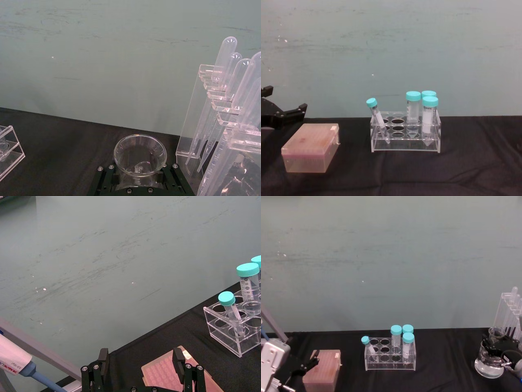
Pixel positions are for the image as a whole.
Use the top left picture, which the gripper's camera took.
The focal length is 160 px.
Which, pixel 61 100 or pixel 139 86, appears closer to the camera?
pixel 139 86

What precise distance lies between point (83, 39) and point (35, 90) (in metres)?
0.359

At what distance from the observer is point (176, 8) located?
0.467 m

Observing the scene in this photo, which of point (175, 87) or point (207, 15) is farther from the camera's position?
point (175, 87)

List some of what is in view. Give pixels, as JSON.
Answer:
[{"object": "stand", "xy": [204, 123]}]

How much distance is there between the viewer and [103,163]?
297mm

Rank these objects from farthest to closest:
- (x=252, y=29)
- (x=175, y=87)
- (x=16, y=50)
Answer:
(x=16, y=50) > (x=175, y=87) > (x=252, y=29)

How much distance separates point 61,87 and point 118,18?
386 mm

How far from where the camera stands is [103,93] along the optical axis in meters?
0.680

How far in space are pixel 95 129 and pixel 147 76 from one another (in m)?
0.311

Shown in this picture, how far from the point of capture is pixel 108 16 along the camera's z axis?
514 mm

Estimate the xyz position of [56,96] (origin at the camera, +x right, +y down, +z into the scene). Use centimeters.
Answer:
(-33.4, -0.7, 73.3)

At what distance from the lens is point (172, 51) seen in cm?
53.2

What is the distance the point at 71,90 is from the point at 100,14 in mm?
340

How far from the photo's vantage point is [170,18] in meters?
0.483

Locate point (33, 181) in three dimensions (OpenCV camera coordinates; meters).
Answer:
(-0.158, 0.136, 0.262)

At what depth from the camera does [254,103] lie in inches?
4.35

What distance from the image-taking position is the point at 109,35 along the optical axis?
54.6 centimetres
